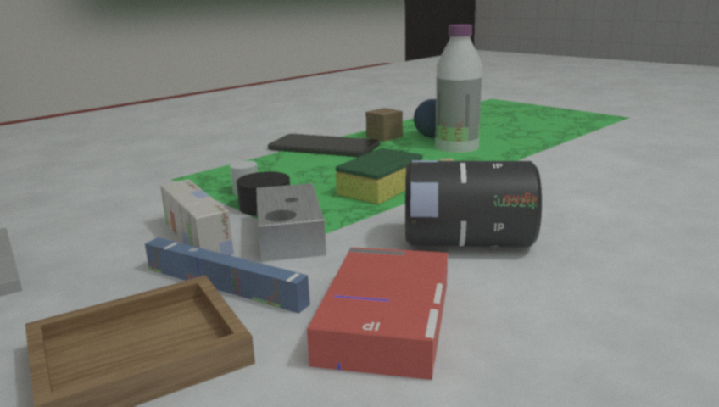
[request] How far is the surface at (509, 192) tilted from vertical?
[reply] about 34°
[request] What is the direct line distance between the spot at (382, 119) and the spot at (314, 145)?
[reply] about 10.9 centimeters
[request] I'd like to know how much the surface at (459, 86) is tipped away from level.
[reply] about 90°
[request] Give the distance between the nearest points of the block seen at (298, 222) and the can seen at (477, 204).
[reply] about 6.8 centimeters
